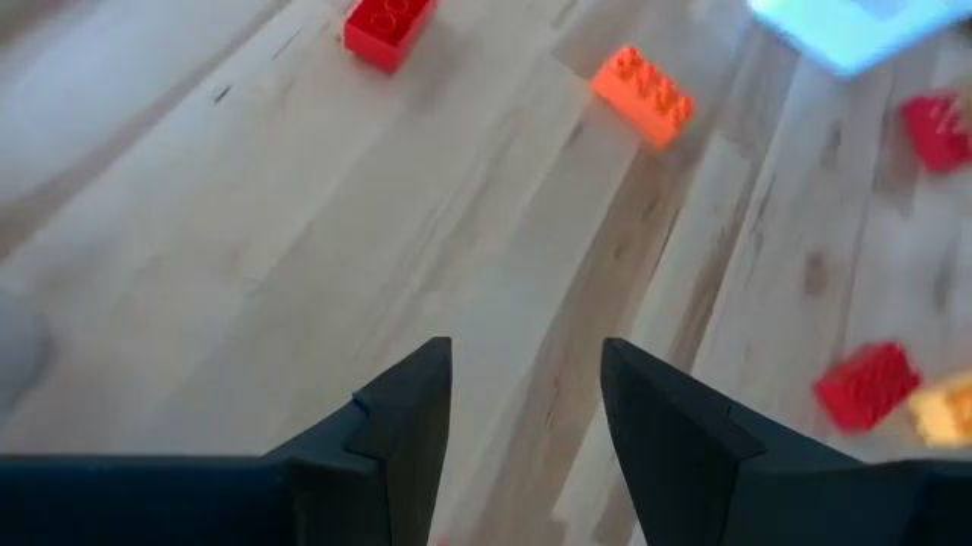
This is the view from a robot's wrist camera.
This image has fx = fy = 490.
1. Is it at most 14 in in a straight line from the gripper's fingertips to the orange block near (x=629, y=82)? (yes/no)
Yes.
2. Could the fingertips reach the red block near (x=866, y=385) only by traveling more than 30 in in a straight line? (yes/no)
No.
